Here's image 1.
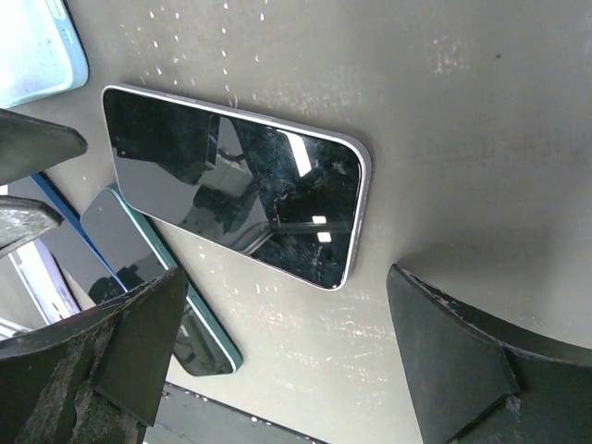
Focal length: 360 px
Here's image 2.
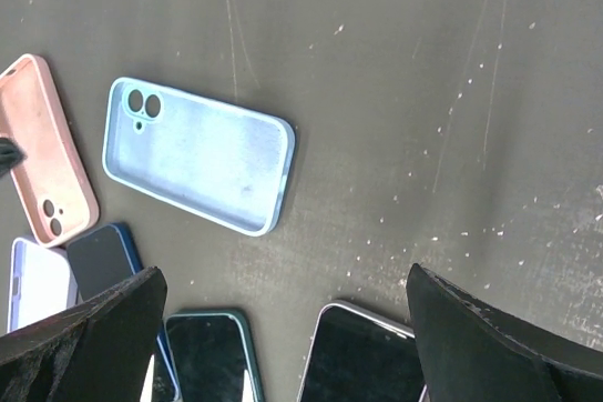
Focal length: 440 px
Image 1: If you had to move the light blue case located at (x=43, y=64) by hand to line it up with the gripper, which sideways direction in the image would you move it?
right
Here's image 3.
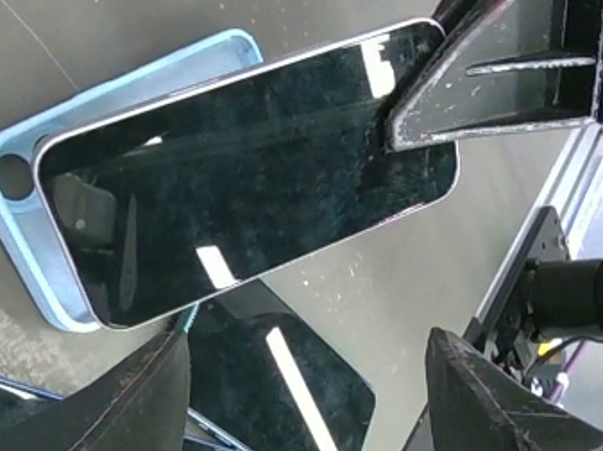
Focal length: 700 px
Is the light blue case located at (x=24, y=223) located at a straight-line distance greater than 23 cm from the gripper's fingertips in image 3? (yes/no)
no
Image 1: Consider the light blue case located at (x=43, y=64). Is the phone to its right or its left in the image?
right
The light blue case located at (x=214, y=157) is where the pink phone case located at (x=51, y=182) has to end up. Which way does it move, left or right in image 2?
right
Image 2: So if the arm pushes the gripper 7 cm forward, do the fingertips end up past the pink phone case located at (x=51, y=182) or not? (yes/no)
no
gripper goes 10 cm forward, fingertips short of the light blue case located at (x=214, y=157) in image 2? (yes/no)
yes
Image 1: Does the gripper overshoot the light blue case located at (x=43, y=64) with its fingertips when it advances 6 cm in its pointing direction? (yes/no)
no
